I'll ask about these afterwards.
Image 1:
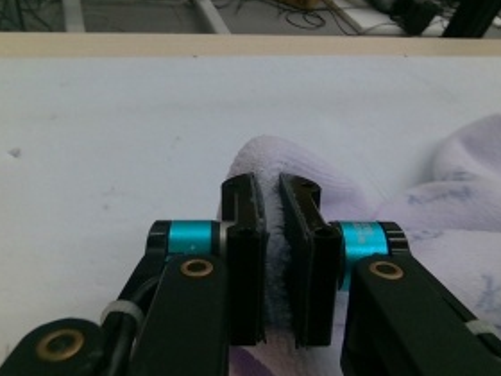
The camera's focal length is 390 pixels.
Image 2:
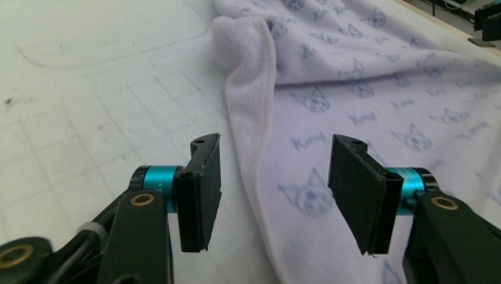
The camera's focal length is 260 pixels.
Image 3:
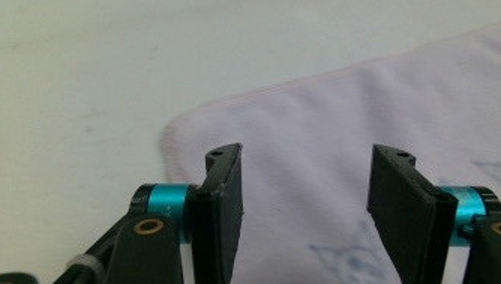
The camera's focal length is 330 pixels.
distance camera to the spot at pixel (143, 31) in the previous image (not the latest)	0.21 m
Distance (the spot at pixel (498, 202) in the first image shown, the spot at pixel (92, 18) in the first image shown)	1.80 m
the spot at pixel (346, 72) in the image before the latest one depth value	0.21 m
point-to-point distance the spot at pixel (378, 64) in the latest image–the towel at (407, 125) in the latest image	0.05 m
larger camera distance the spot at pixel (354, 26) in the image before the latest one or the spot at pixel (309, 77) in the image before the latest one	The spot at pixel (354, 26) in the image before the latest one
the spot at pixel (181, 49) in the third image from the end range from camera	0.31 m
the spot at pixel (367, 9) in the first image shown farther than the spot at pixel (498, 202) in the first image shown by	2.02 m
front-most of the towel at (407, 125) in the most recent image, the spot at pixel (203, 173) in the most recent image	The spot at pixel (203, 173) in the most recent image
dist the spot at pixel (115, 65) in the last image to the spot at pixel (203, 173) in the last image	0.08 m
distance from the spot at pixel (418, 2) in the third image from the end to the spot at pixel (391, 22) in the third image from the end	0.15 m
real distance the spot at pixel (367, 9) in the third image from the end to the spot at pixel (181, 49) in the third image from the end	2.23 m
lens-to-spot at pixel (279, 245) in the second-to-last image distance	0.12 m
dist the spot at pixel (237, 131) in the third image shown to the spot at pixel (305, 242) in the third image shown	0.06 m
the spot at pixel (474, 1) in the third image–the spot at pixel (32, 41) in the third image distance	0.32 m
